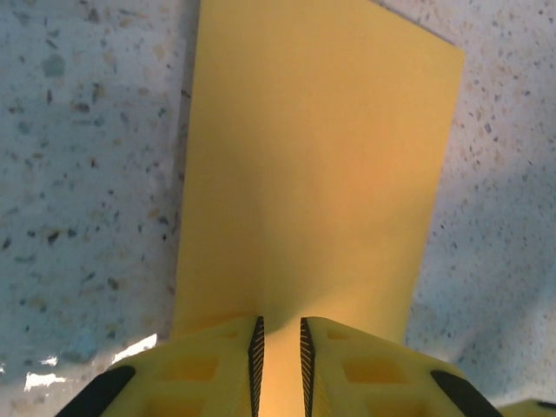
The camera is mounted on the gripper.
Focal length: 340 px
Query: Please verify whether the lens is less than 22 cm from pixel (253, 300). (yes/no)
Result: Yes
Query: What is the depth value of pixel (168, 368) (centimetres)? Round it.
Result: Roughly 7 cm
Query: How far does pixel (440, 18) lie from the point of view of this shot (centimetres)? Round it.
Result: Roughly 12 cm
